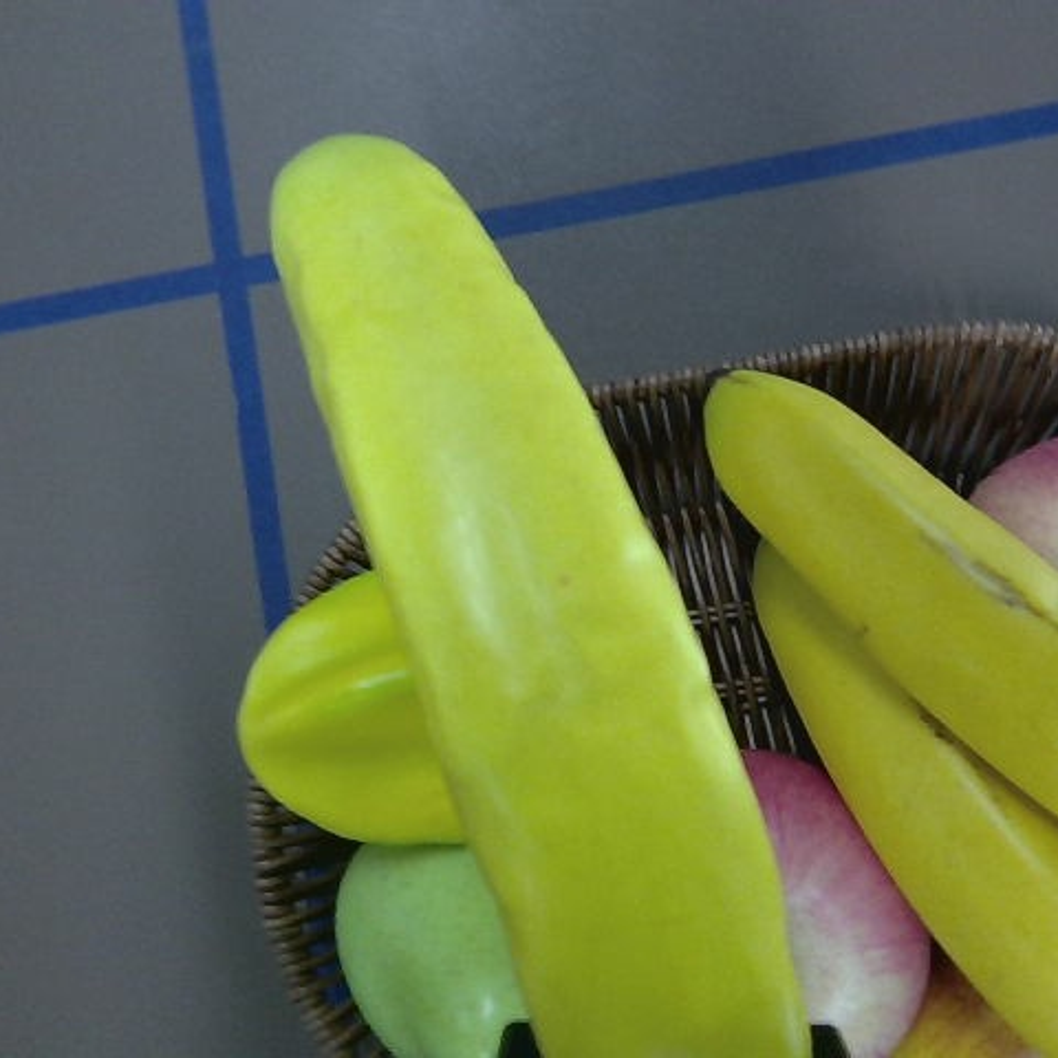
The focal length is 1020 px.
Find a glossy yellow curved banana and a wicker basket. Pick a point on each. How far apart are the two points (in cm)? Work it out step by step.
Glossy yellow curved banana: at (574, 717), depth ≈ 13.5 cm
Wicker basket: at (966, 395), depth ≈ 29.3 cm
Offset in the image plane ≈ 12.8 cm
Depth offset = 29.3 − 13.5 = 15.8 cm
Straight-line distance = √(offset in the image plane² + depth offset²) = √(12.8² + 15.8²) = 20.3 cm
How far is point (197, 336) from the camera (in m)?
0.34
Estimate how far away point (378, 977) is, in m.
0.25
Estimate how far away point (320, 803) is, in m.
0.26
